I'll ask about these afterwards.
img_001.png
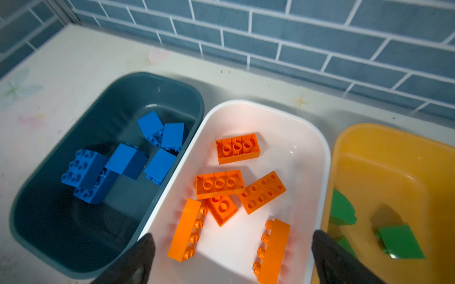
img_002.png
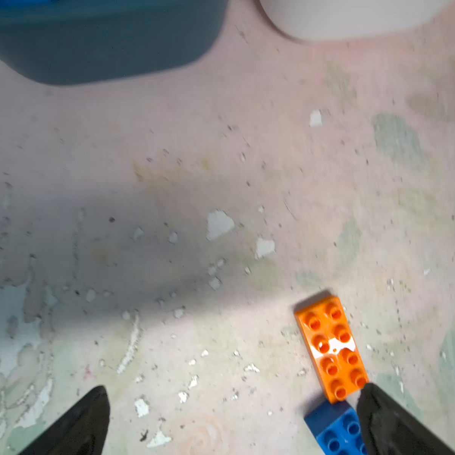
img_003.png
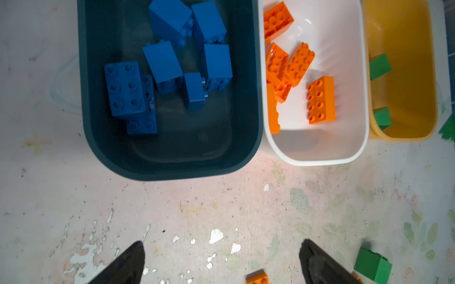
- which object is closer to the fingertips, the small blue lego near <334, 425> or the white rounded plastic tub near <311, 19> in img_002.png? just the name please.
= small blue lego
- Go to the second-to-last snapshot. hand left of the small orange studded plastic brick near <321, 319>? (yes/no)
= Yes.
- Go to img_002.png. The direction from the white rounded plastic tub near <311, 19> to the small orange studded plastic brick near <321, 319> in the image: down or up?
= down
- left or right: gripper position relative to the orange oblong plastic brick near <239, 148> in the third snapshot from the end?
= left
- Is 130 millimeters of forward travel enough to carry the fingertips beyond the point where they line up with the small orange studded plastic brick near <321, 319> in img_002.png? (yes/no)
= Yes.
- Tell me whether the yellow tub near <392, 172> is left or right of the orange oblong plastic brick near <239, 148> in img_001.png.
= right
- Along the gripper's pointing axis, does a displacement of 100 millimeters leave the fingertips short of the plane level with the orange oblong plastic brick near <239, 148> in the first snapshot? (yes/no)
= Yes.
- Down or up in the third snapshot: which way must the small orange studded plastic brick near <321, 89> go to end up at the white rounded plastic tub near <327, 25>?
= up
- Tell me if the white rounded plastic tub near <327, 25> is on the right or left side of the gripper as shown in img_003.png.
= right
